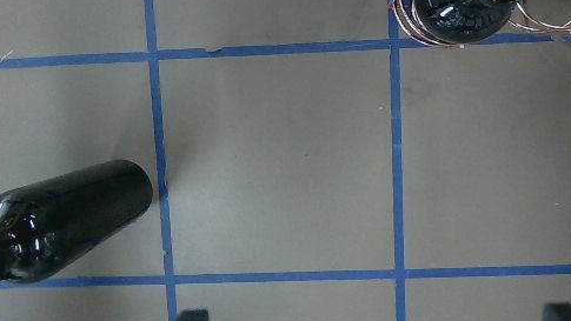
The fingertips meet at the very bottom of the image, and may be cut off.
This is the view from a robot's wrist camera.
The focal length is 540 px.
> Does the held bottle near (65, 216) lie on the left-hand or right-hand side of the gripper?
Left, judging by the image.
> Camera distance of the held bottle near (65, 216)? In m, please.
Somewhere near 0.414 meters.
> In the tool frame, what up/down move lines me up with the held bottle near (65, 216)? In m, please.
It's 0.041 meters down.
